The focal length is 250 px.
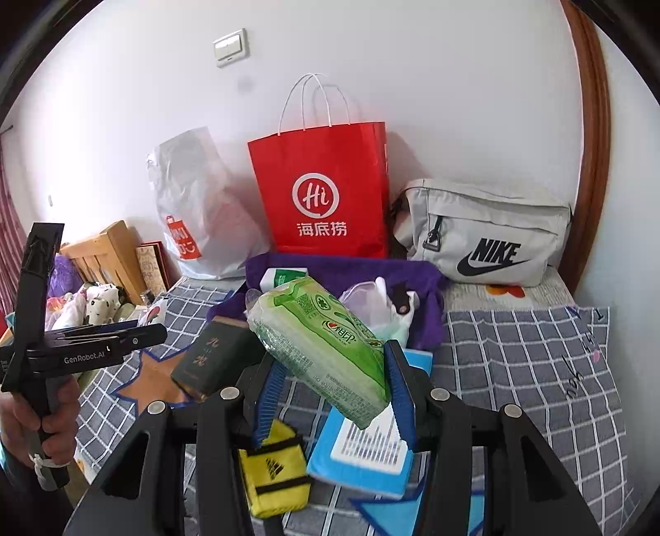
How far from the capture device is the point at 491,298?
1.288 feet

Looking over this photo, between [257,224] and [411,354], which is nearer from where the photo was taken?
[411,354]

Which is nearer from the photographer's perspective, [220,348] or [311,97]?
[220,348]

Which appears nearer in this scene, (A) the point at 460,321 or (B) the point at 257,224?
(A) the point at 460,321

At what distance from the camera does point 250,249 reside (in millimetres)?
511

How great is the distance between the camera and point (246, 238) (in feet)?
1.631

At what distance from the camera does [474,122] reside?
377 millimetres

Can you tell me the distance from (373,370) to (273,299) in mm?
49

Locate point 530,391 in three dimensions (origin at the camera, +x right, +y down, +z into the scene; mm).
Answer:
(256, 145, 238)

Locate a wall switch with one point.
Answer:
(231,46)

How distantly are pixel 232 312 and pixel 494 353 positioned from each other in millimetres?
414

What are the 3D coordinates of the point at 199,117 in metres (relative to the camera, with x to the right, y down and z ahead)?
(-0.344, -0.413, 0.476)

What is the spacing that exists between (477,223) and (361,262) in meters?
0.221

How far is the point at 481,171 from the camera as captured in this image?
0.433 metres

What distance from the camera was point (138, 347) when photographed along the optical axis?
16.0 centimetres

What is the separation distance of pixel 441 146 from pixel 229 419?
21.18 inches

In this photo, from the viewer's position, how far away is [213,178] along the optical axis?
40.6 cm

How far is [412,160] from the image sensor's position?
1.511ft
